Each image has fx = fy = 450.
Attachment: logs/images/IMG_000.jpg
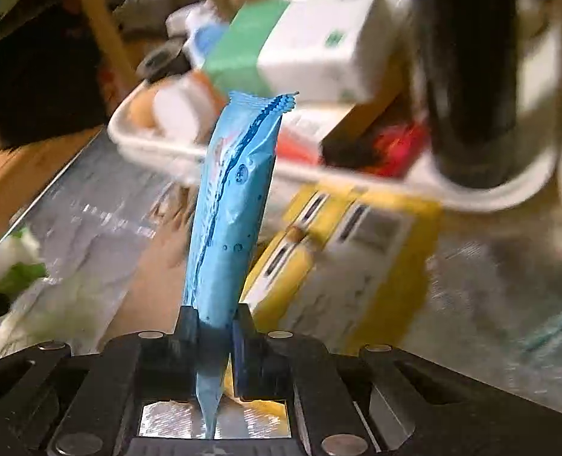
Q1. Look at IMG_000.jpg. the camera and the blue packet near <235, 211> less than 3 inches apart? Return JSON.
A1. {"value": false}

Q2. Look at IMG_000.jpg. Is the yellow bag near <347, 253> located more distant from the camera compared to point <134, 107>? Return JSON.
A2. {"value": false}

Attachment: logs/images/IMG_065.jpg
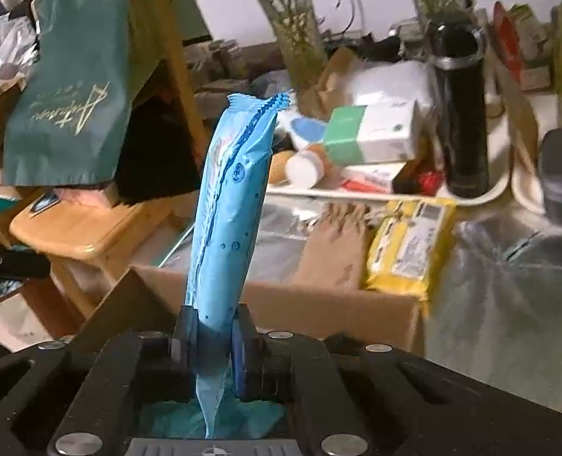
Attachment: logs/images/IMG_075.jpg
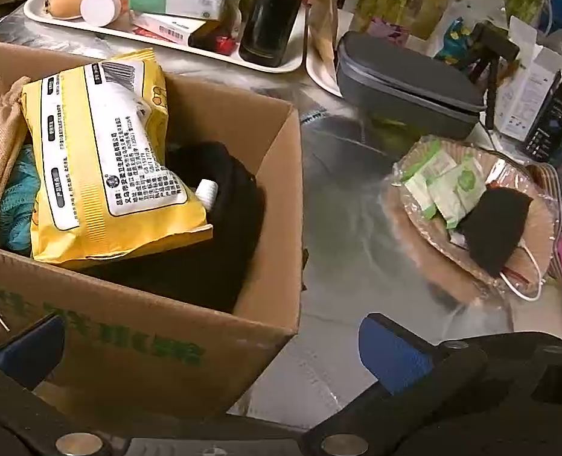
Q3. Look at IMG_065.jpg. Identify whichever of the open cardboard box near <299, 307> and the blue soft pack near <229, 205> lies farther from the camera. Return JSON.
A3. {"value": "open cardboard box"}

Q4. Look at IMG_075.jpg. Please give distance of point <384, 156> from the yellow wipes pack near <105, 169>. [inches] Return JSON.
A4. {"value_in": 17.1}

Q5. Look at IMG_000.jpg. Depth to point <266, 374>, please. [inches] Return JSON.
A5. {"value_in": 3.5}

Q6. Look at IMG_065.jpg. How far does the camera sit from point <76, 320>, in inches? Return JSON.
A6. {"value_in": 46.7}

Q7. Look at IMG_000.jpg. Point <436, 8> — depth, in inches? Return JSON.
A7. {"value_in": 8.1}

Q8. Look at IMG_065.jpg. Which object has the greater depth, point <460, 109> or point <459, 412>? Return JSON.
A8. {"value": "point <460, 109>"}

